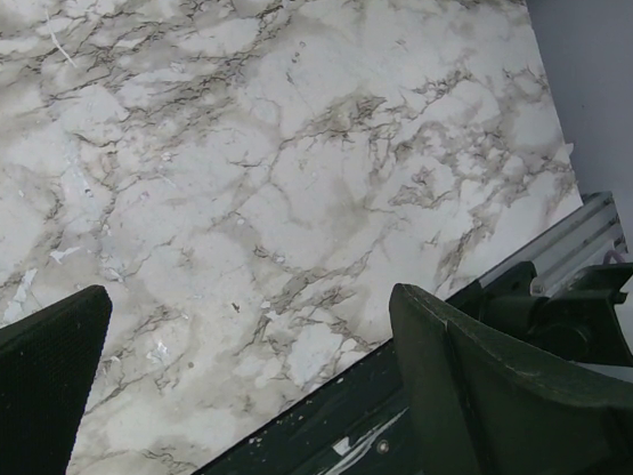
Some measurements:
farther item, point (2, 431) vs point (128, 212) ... point (128, 212)
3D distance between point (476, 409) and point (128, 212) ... 28.7 cm
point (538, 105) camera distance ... 64.0 cm
